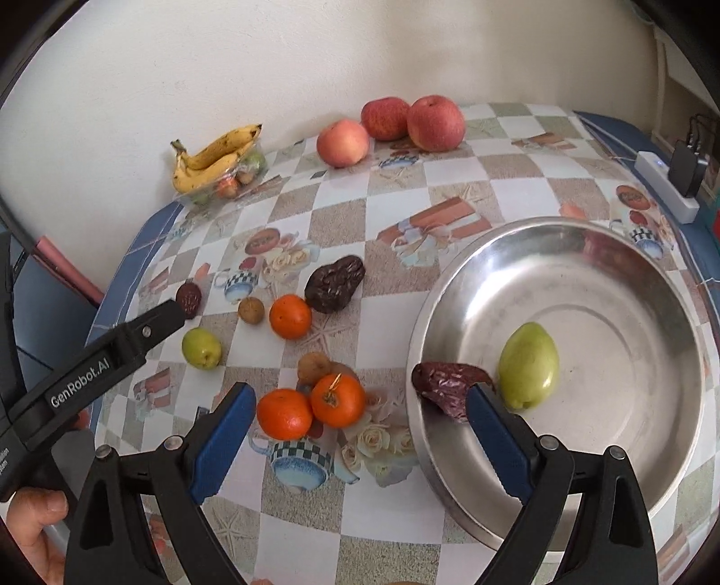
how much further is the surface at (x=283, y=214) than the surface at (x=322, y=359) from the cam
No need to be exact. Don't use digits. one hundred thirty millimetres
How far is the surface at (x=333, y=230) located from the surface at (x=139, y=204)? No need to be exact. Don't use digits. seven hundred thirty-one millimetres
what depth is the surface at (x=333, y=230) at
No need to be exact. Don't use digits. two hundred eighty-one millimetres
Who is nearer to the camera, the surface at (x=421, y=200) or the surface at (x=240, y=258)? the surface at (x=421, y=200)
